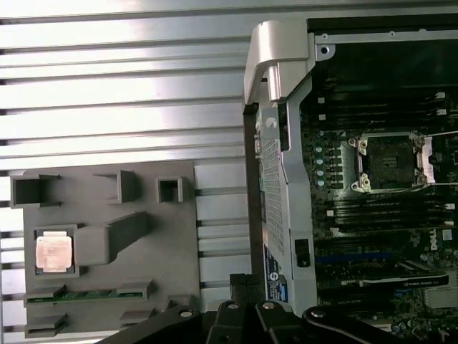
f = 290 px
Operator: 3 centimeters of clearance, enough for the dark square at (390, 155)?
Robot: No
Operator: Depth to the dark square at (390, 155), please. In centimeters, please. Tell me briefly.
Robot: 35.1 centimeters from the camera.
